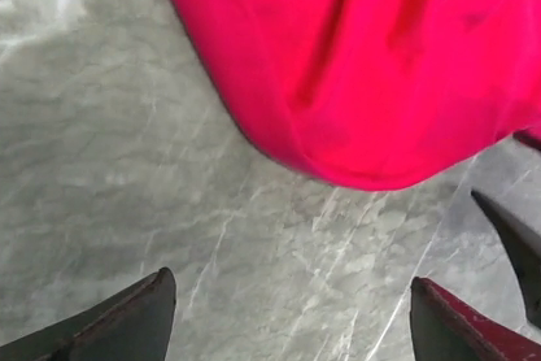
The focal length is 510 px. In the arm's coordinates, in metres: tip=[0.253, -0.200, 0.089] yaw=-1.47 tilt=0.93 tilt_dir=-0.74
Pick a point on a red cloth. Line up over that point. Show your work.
Red cloth: at (374, 46)
Going straight down, the gripper lands at: (160, 225)
Gap right in the picture: about 0.107 m
Gap up in the picture: about 0.070 m
Picture right, in the arm's axes = (cos(yaw), sin(yaw)) = (cos(-1.47), sin(-1.47)) = (0.101, -0.995)
Picture up, in the arm's axes = (-sin(yaw), cos(yaw)) = (0.995, 0.101)
Move = gap right * picture right + gap up * picture up = 0.107 * (0.101, -0.995) + 0.070 * (0.995, 0.101) = (0.080, -0.099) m
Target = tip + move = (0.253, -0.200) + (0.080, -0.099) = (0.333, -0.299) m
Distance to move = sqrt(0.080^2 + (-0.099)^2) = 0.127 m
Lined up already (within 0.02 m)? 0.127 >= 0.02, so no
